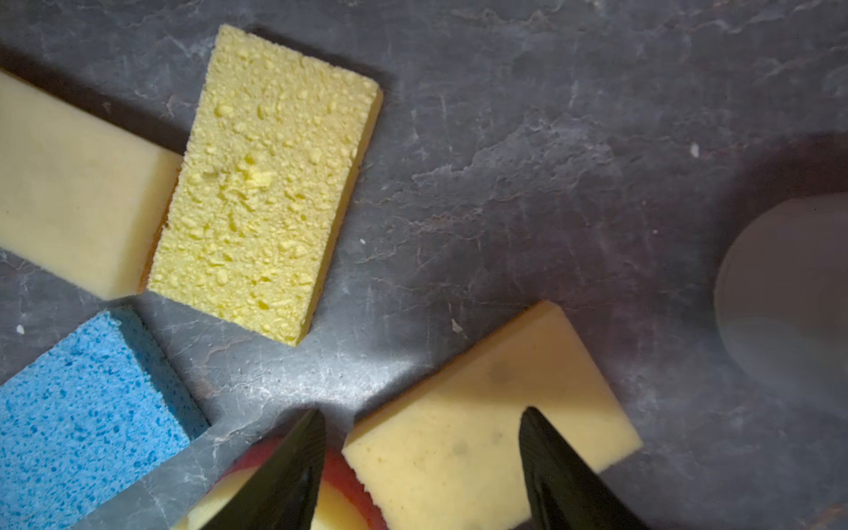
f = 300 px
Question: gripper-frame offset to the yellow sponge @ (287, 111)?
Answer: 5.8 centimetres to the left / 8.2 centimetres up / 8.8 centimetres forward.

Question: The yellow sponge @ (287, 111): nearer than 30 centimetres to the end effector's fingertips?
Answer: Yes.

